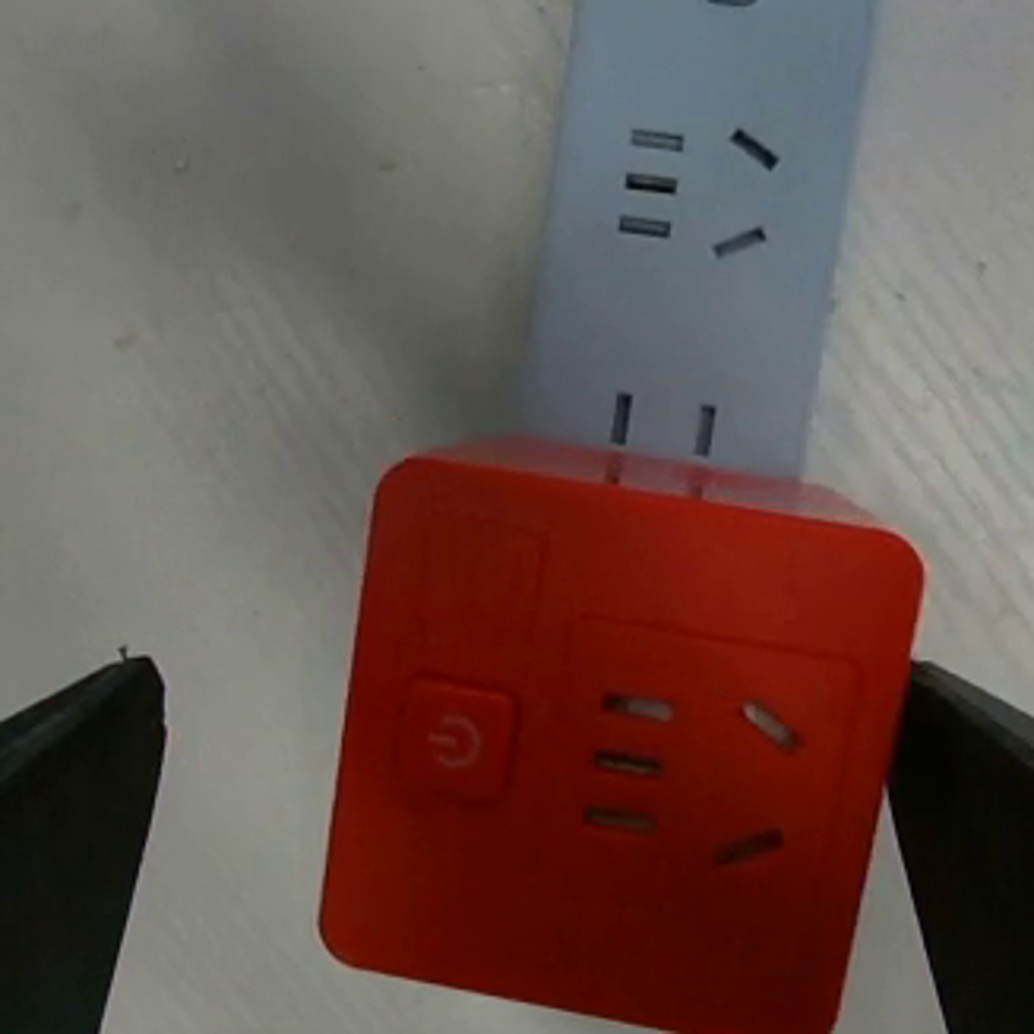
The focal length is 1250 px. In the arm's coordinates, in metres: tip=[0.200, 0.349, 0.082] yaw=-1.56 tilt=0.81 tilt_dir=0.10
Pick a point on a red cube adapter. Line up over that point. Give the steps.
Red cube adapter: at (618, 744)
Where the gripper would land: (519, 691)
Offset right in the image ≈ 0.012 m
Offset up in the image ≈ -0.002 m
Image right, in the arm's axes = (cos(yaw), sin(yaw)) = (cos(-1.56), sin(-1.56)) = (0.011, -1.000)
Image up, in the arm's axes = (-sin(yaw), cos(yaw)) = (1.000, 0.011)
Move = offset right · image right + offset up · image up = 0.012 · (0.011, -1.000) + (-0.002) · (1.000, 0.011) = (-0.002, -0.012) m
Goal = tip + move = (0.200, 0.349) + (-0.002, -0.012) = (0.198, 0.337) m
Distance to move = √((-0.002)² + (-0.012)²) = 0.012 m
Lined up to begin with (within 0.02 m)? 0.012 < 0.02, so yes
